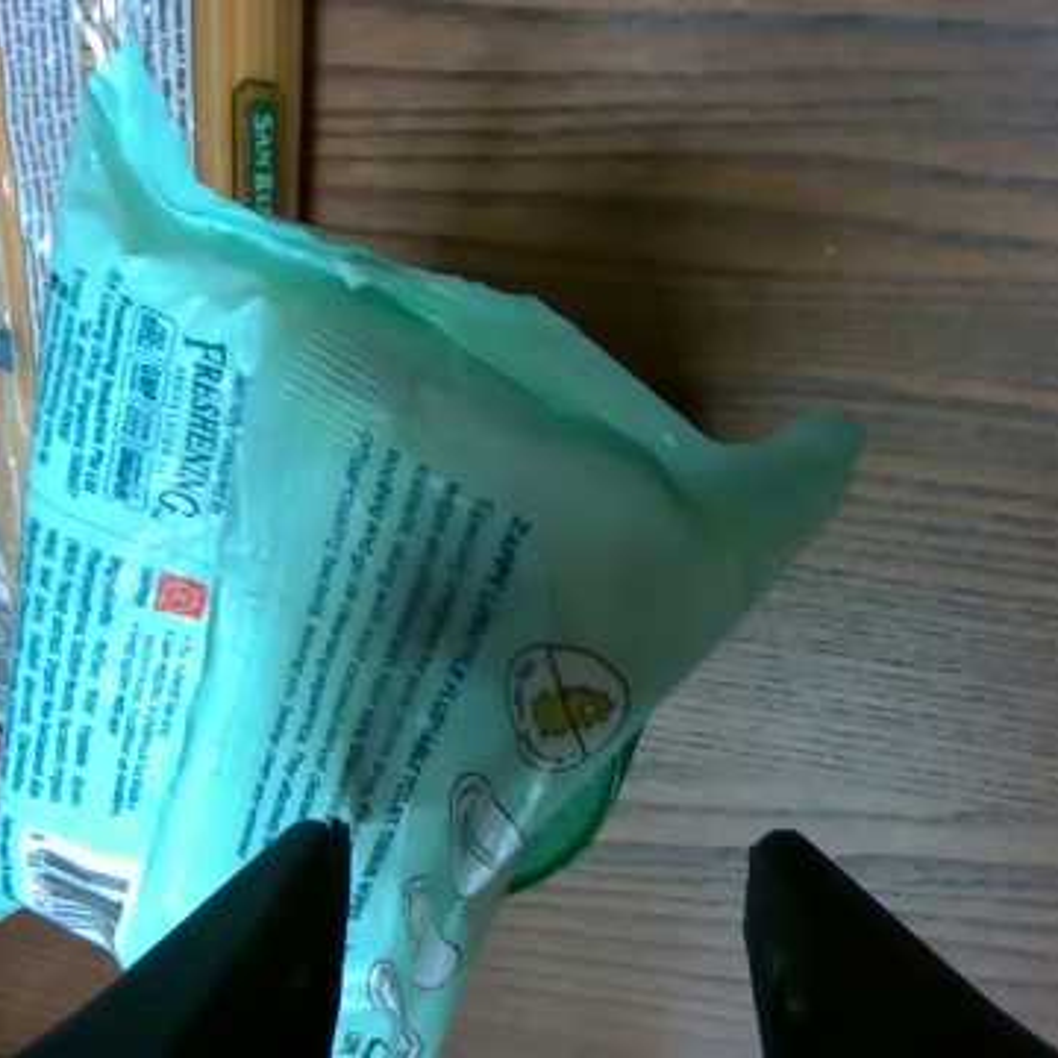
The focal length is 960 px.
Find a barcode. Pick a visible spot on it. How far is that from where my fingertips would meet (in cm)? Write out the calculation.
Where the fingertips would meet: at (550, 875), depth ≈ 9.5 cm
Barcode: at (80, 894), depth ≈ 12.4 cm
Ahead = object depth - fingertip depth = 12.4 - 9.5 = 2.9 cm
Right of the fingertips ≈ -6.2 cm
Down from the fingertips ≈ 1.4 cm
Straight-line distance = √(ahead² + right² + down²) = √(2.9² + (-6.2)² + 1.4²) = 7.0 cm
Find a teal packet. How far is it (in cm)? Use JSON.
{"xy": [401, 553], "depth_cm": 8.5}
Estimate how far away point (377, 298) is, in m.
0.084
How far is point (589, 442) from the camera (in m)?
0.082
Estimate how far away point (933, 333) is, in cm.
16.9
